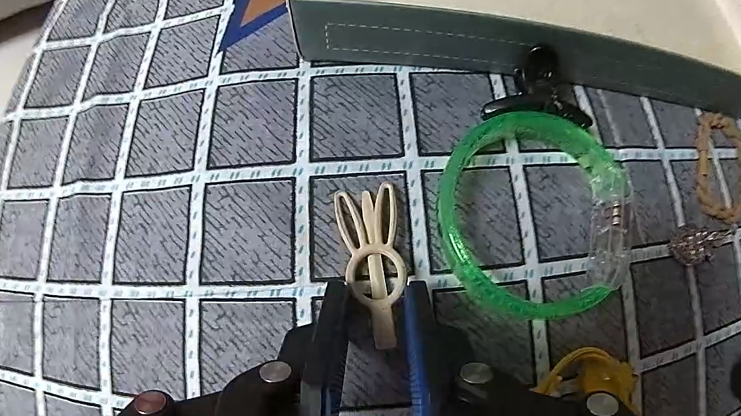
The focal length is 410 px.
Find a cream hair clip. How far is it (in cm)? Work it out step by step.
Location: (374, 260)
Opposite edges: (363, 192), (389, 349)
Span in pixels = √((389 − 363)² + (349 − 192)²) = 159 px
Actual span ≈ 5.4 cm
Distance from the camera = focal length × actual span / span in pixels = 410 × 5.4 / 159 = 13.9 cm
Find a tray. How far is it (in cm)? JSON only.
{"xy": [507, 40], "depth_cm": 14.1}
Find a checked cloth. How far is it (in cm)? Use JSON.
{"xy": [148, 213], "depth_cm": 14.0}
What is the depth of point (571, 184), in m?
0.15
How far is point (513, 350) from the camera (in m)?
0.13
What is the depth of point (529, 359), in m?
0.13
